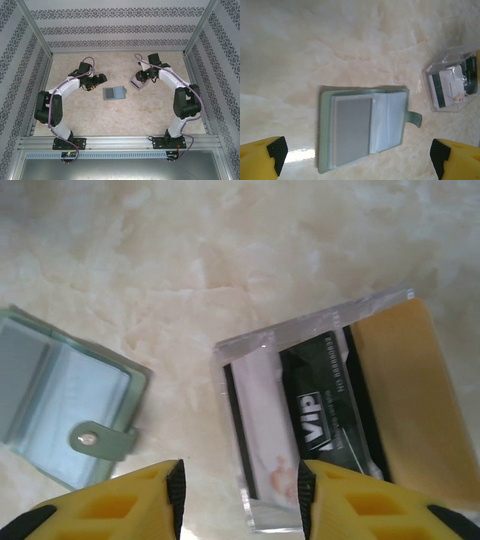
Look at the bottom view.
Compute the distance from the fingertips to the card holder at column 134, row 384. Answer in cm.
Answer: 15.0 centimetres
